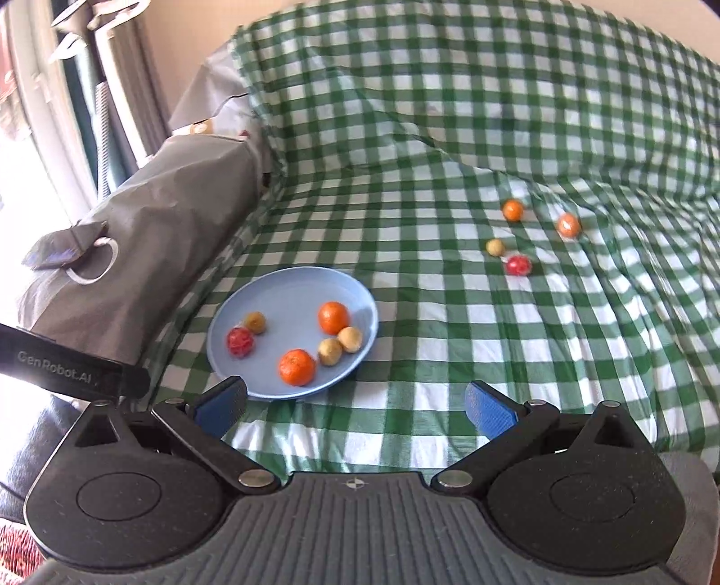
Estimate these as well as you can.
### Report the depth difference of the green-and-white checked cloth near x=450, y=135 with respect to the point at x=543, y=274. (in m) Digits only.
0.181

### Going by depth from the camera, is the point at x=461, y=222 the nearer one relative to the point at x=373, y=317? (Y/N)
N.

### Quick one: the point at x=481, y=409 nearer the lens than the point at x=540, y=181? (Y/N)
Y.

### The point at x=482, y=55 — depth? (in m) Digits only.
0.500

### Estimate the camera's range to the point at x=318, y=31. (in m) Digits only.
0.530

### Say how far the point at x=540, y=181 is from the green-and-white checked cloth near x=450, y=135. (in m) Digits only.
0.209

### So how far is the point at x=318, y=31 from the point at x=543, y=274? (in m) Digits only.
0.640

